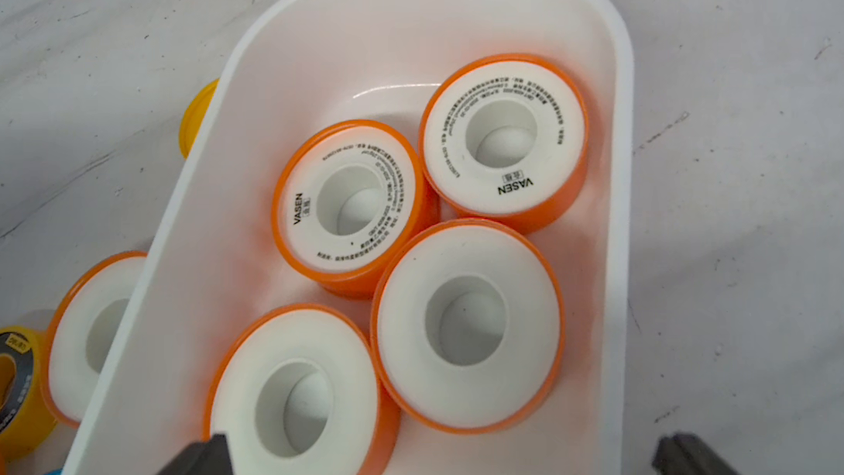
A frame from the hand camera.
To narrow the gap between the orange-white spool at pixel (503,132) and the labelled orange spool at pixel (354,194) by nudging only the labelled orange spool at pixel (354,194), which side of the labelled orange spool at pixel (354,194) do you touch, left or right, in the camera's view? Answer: left
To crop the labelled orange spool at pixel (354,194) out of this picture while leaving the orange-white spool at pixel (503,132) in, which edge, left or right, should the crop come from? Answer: left
